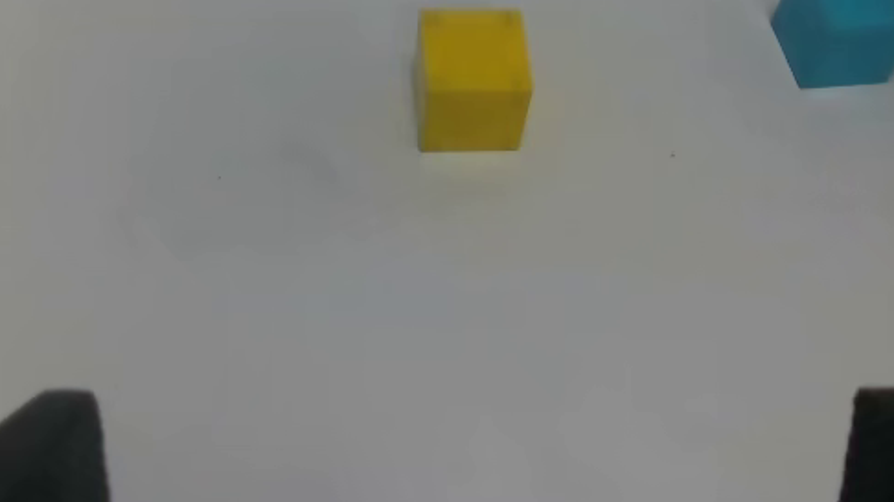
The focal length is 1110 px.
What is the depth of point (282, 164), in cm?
43.3
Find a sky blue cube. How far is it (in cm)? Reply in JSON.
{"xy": [845, 22], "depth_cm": 44.7}
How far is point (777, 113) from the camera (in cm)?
46.7
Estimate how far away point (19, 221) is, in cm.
40.9
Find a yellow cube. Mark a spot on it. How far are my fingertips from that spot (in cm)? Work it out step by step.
Where the fingertips would meet: at (487, 425), depth ≈ 12.4 cm
Yellow cube: at (473, 78), depth ≈ 41.2 cm
Forward = object depth - fingertip depth = 41.2 - 12.4 = 28.8 cm
Right of the fingertips ≈ 0.3 cm
Down from the fingertips ≈ -5.8 cm
Total distance = √(forward² + right² + down²) = √(28.8² + 0.3² + (-5.8)²) = 29.4 cm
